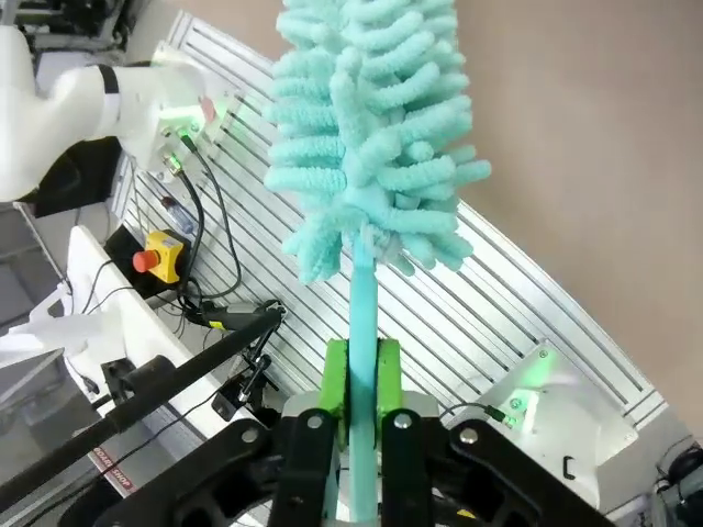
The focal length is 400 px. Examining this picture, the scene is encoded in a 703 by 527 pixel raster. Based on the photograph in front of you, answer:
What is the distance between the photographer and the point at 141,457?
0.711m

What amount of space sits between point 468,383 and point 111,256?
762 mm

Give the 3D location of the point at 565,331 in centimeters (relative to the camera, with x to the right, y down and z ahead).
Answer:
(28.1, 7.8, 46.8)

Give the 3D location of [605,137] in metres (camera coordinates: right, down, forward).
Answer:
(0.213, -0.112, 0.273)

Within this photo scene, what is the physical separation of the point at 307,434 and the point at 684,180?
353mm

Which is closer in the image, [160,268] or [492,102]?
[492,102]

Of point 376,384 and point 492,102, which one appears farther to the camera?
point 492,102

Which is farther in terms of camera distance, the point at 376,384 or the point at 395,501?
the point at 376,384

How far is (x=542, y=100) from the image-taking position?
0.944ft

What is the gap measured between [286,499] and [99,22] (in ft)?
7.010

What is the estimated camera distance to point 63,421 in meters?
2.007

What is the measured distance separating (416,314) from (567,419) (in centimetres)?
25.4

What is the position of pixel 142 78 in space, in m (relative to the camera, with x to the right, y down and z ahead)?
(-0.314, -0.290, 0.491)

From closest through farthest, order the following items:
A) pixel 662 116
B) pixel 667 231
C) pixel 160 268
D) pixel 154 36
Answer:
1. pixel 662 116
2. pixel 667 231
3. pixel 160 268
4. pixel 154 36

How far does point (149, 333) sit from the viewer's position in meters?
0.687

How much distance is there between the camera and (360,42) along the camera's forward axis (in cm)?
11.0

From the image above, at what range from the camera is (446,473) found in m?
0.094

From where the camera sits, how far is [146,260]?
2.151 ft

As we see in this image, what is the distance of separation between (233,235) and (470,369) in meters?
0.437

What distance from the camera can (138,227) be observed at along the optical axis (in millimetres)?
755

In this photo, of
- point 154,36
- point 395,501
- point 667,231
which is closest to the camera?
point 395,501

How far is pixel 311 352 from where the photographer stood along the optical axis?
2.159ft

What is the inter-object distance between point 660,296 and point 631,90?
0.604 feet
